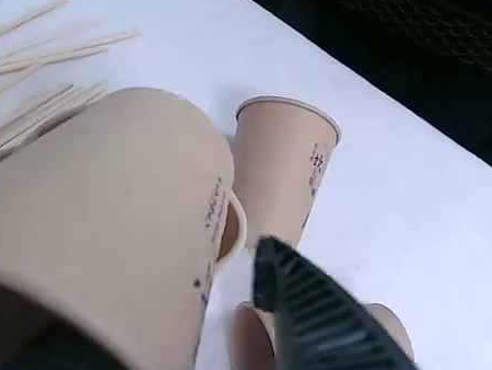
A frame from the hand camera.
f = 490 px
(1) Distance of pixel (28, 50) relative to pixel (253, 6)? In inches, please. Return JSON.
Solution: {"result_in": 8.2}
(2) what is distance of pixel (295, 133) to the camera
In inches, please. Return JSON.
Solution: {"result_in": 12.9}
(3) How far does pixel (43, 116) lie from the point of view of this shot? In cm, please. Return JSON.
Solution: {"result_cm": 37.3}
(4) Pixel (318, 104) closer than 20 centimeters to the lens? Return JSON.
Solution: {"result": false}
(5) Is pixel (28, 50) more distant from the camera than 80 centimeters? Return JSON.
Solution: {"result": false}
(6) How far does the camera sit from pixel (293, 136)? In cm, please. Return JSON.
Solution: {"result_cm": 32.5}
